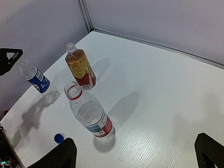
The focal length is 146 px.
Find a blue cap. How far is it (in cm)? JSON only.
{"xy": [59, 138], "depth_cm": 40.2}
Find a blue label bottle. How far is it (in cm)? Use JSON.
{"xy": [36, 79], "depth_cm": 42.7}
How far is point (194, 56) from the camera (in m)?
0.57
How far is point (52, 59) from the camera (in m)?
0.75
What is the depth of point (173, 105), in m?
0.44
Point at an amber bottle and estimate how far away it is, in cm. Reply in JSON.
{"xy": [80, 68], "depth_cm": 48.6}
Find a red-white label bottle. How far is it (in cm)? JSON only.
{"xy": [91, 115], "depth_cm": 30.1}
